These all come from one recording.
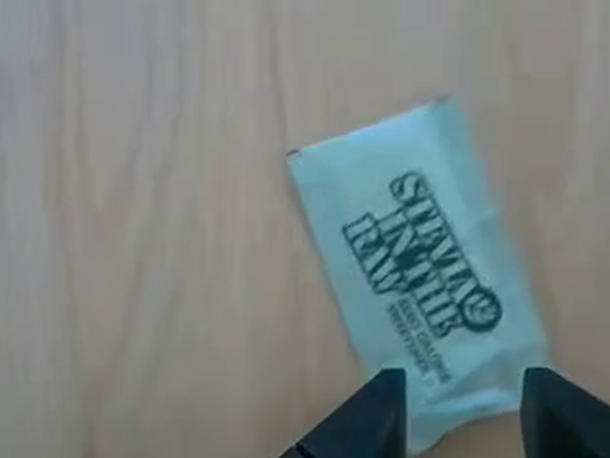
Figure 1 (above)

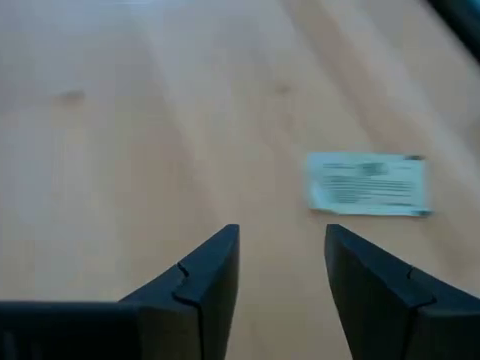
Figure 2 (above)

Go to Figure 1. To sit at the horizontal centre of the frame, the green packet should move left.
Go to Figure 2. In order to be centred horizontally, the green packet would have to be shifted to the left.
